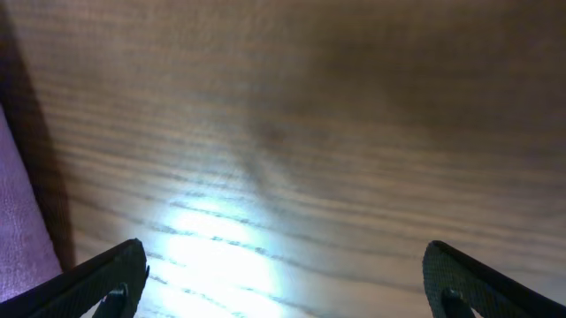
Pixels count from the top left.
Moving forward 3.5 centimeters along where it's aimed, does the hand stay short of the purple cloth at column 30, row 268? (yes/no) Answer: Yes.
Which way is the purple cloth at column 30, row 268 from the fingertips, left or right, and how far? Answer: 14.2 centimeters left.
Estimate the vertical offset, in the end effector's frame, from the end-effector axis to the purple cloth at column 30, row 268. Answer: 5.3 centimeters down.
